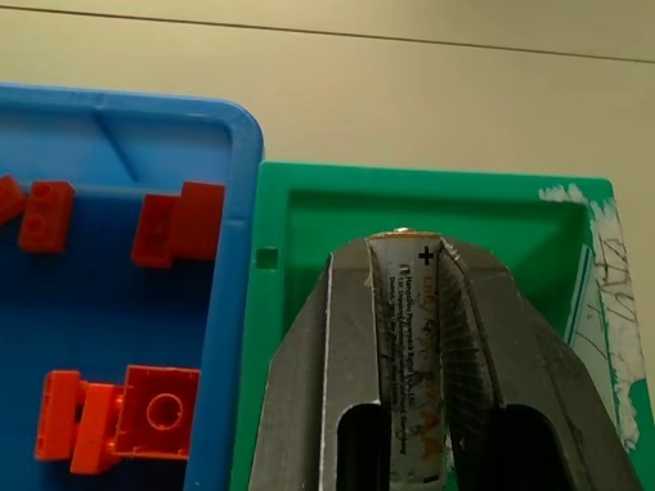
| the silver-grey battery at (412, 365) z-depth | 92 mm |
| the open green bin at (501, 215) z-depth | 170 mm |
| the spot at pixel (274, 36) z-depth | 280 mm |
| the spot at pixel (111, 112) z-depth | 186 mm |
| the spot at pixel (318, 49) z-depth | 280 mm |
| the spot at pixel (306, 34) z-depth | 283 mm |
